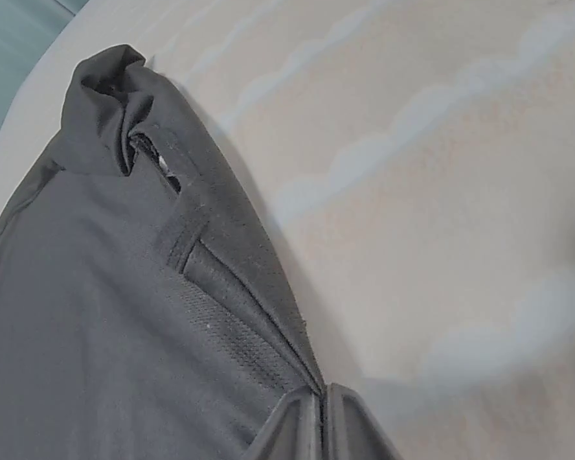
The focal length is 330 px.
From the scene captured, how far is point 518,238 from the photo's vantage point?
78mm

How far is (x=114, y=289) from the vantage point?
0.16m

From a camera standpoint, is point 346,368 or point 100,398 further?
point 100,398

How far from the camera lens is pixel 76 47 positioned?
0.58 meters

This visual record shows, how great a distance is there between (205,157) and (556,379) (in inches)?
5.98

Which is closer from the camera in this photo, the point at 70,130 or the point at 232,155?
the point at 232,155

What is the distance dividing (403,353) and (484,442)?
32mm

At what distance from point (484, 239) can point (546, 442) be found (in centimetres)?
5.6

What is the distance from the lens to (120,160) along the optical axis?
0.19 meters

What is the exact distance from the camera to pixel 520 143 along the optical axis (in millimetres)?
85

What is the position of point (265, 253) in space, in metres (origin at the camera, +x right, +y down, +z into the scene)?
(-0.008, 0.008, 0.118)

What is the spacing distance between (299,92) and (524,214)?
10.7 cm

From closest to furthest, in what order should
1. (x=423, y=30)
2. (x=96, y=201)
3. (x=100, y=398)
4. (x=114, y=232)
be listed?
(x=423, y=30)
(x=100, y=398)
(x=114, y=232)
(x=96, y=201)

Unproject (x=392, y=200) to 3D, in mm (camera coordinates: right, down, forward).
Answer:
(33, -9, 103)

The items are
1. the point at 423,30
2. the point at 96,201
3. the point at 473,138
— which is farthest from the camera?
the point at 96,201

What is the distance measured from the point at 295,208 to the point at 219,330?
0.174ft

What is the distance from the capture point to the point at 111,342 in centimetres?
15.4

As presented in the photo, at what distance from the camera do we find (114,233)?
18.1 centimetres

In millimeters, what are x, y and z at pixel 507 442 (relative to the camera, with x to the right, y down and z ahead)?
(54, 54, 65)

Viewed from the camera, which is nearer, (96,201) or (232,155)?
(232,155)

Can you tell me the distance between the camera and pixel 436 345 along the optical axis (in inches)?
3.24

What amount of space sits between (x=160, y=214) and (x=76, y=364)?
0.10 meters

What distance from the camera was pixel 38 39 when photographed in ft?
4.26
